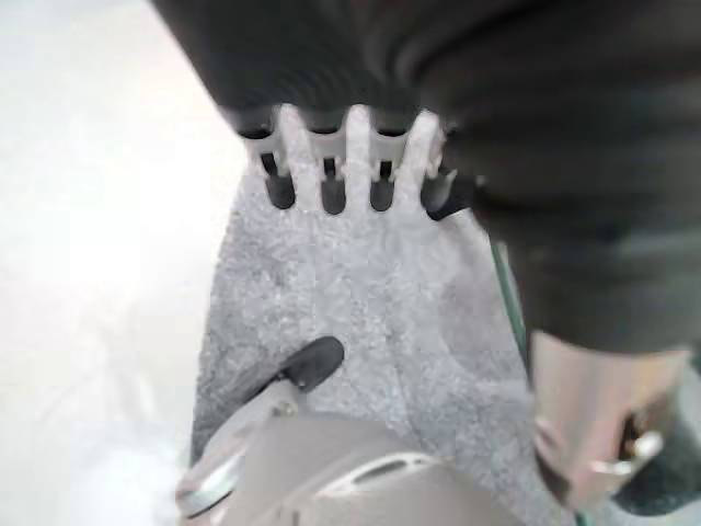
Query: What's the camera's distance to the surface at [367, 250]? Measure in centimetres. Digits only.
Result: 71.0
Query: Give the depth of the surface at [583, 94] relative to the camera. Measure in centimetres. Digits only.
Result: 3.9
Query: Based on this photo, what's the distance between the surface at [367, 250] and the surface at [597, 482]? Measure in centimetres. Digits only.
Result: 62.9
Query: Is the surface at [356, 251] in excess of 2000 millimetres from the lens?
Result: No.
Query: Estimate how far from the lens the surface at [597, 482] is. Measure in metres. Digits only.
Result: 0.097
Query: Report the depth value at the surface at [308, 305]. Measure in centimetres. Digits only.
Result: 68.3
